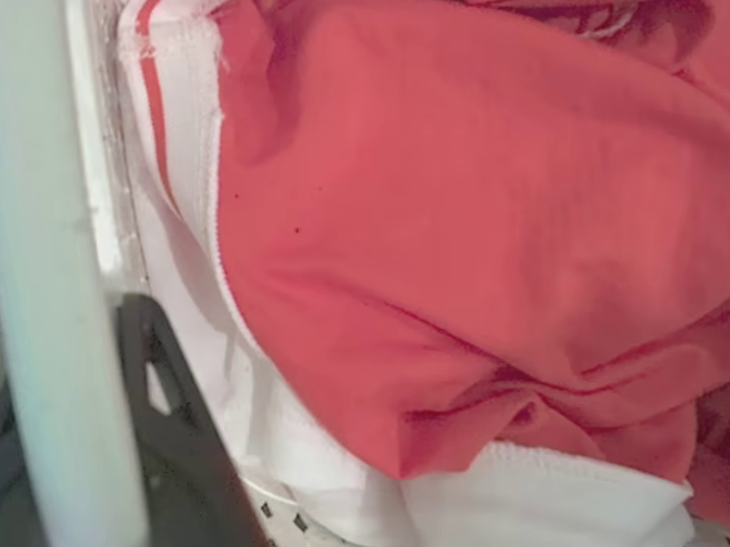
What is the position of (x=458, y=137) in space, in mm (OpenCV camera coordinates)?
(21, -32, 191)

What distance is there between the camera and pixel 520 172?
0.647 ft

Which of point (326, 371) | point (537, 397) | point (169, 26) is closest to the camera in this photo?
point (169, 26)

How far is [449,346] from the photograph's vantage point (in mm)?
205

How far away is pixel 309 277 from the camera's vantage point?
0.18 m

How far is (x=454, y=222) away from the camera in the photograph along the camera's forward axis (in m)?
0.19

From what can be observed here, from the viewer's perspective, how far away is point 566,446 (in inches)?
8.66

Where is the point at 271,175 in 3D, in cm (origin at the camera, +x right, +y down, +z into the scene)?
(-2.1, -2.2, 17.3)

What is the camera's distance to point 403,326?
7.78 inches

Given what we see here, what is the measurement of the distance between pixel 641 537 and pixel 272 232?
123 mm

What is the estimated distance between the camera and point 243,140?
0.17 meters

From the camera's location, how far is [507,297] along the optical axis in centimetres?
20.1

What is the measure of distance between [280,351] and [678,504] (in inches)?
4.44

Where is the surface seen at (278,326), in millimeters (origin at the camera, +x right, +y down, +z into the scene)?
(-20, 13, 181)

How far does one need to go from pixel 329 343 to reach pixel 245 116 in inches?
2.29

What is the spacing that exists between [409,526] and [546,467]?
0.122 ft

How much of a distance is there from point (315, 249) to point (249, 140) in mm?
30

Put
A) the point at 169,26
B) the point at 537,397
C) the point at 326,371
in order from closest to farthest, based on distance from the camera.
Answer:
1. the point at 169,26
2. the point at 326,371
3. the point at 537,397

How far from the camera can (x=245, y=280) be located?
0.17 m

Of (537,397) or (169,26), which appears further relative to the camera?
(537,397)

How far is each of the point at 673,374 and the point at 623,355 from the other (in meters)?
0.02

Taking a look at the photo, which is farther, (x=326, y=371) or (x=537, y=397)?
(x=537, y=397)
